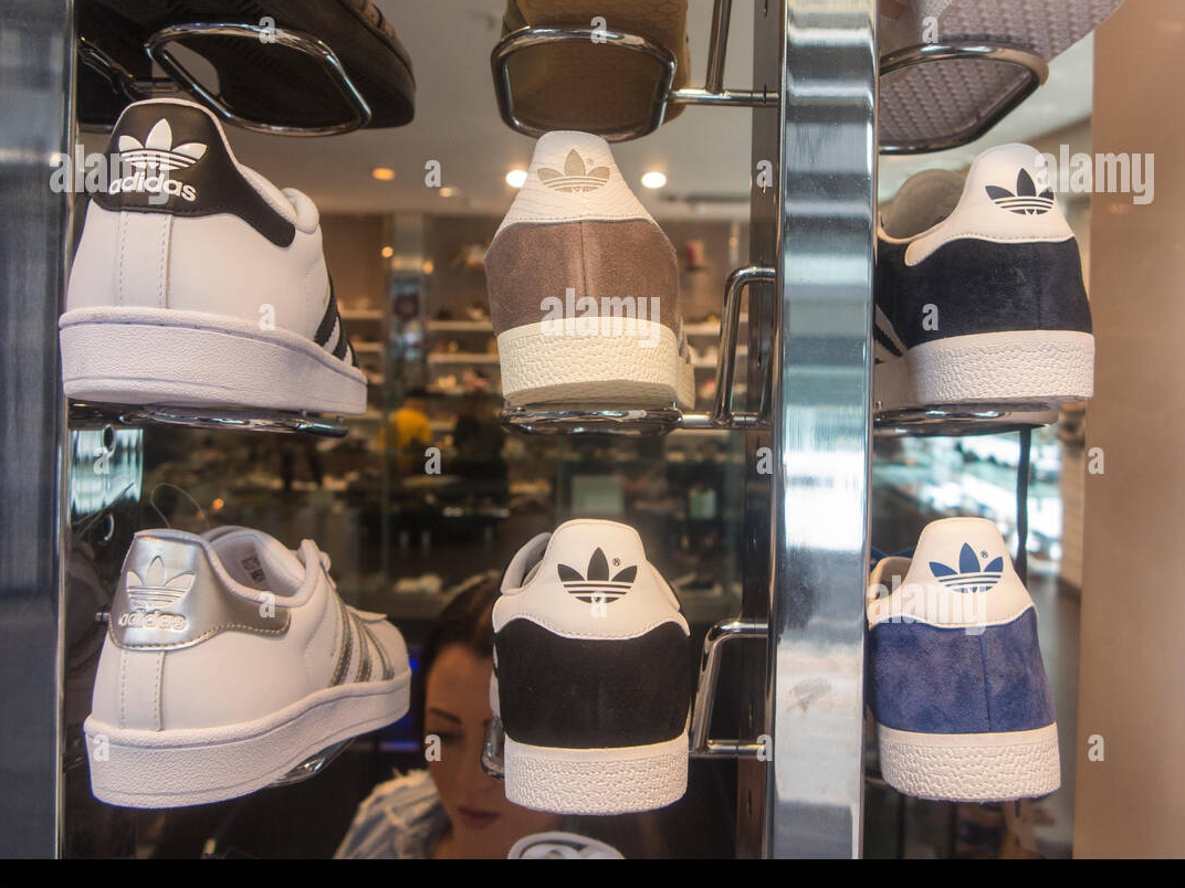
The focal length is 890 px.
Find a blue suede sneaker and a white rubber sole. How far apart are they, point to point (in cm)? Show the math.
Blue suede sneaker: pixel (958, 670), depth ≈ 31.9 cm
White rubber sole: pixel (232, 748), depth ≈ 31.2 cm
Difference across the image ≈ 25.8 cm
Depth difference = 31.9 - 31.2 = 0.7 cm
Straight-line distance = sqrt(difference across the image^2 + depth difference^2) = sqrt(25.8^2 + 0.7^2) = 25.8 cm
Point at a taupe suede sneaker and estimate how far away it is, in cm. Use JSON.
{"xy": [586, 287], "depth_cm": 32.2}
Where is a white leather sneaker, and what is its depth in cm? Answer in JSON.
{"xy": [231, 670], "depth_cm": 31.6}
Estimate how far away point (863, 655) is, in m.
0.324
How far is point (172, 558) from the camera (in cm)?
31.8
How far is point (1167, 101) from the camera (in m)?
0.442
